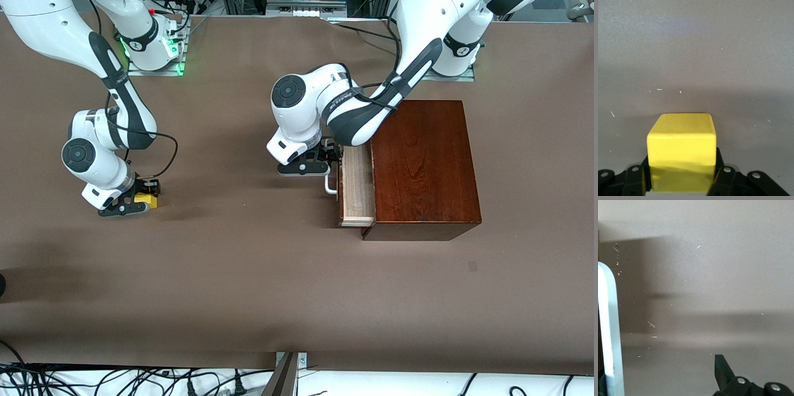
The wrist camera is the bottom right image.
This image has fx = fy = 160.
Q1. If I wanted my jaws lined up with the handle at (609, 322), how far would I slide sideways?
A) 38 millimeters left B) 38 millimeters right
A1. A

